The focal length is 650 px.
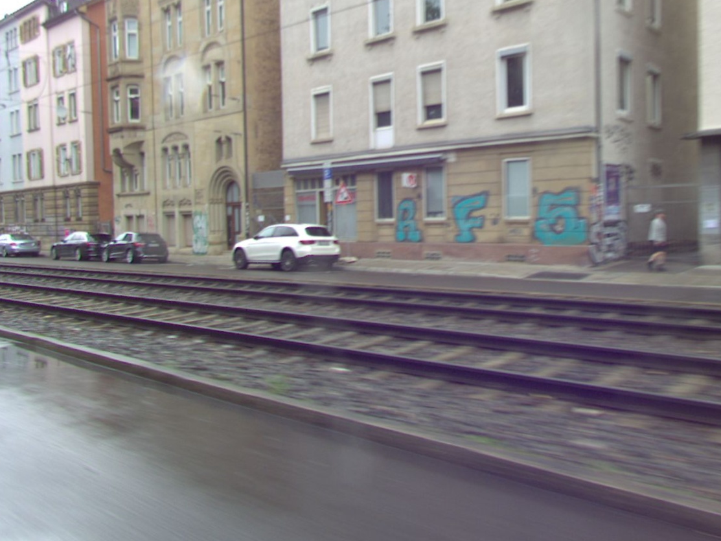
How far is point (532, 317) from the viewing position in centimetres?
914

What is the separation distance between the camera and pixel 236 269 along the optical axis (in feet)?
94.0

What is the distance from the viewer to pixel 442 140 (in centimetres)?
2241

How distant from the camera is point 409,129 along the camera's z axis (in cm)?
2348

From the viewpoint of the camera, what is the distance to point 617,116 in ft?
65.5

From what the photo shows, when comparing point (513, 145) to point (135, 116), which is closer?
point (513, 145)

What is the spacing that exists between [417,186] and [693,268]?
9738 millimetres

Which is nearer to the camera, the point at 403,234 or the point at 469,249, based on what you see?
the point at 469,249

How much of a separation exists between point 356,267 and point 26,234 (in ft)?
119

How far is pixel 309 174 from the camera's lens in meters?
27.1

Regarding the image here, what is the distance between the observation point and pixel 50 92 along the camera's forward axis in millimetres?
46185

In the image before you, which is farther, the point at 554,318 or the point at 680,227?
the point at 680,227

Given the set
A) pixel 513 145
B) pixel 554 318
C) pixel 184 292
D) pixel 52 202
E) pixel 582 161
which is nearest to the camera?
pixel 554 318

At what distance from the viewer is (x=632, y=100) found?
2080cm

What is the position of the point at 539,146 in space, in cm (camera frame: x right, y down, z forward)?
(565, -379, 1972)

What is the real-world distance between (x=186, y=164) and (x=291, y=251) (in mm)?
15071

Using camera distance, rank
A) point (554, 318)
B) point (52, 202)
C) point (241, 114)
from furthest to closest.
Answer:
point (52, 202), point (241, 114), point (554, 318)

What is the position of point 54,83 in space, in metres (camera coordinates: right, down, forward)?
(-20.68, -12.42, 45.67)

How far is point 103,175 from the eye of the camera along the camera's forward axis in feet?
144

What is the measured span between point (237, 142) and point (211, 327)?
22.0m

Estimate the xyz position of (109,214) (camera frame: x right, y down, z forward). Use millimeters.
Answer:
(-16330, -3637, 44267)

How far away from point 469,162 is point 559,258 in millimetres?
4624

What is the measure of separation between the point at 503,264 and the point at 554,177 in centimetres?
328
